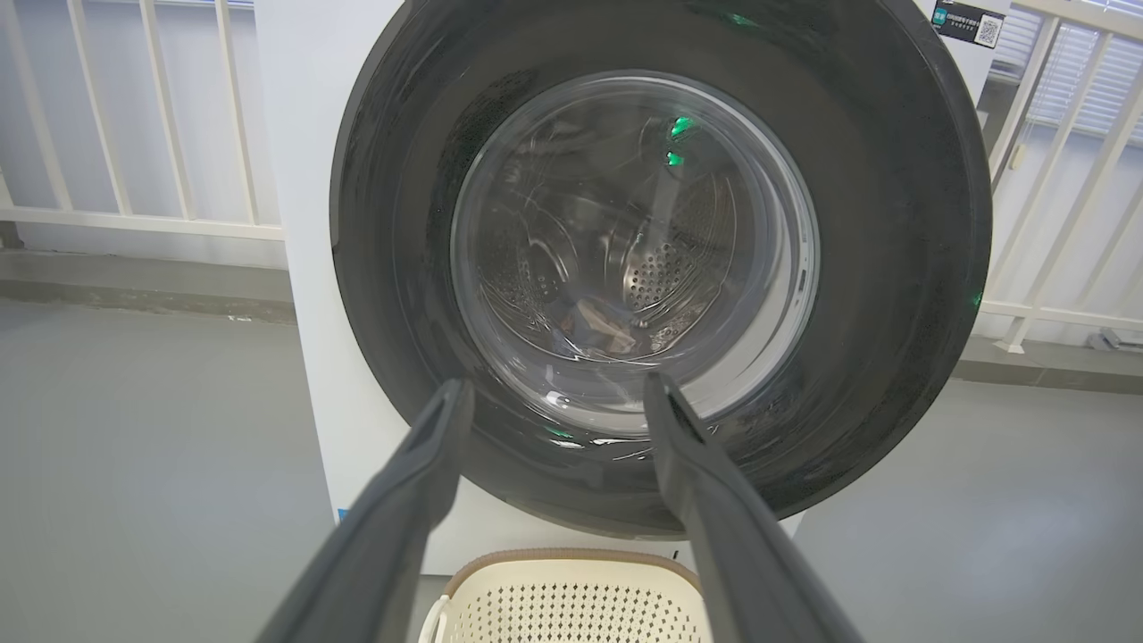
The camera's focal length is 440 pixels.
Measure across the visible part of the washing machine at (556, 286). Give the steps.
Actual span ≈ 50.7 cm
Edge pixels: (293, 286), (982, 286)
Span in the image = 982 − 293 = 689 px
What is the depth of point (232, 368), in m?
0.878
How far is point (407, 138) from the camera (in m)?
0.313
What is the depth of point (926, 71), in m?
0.226
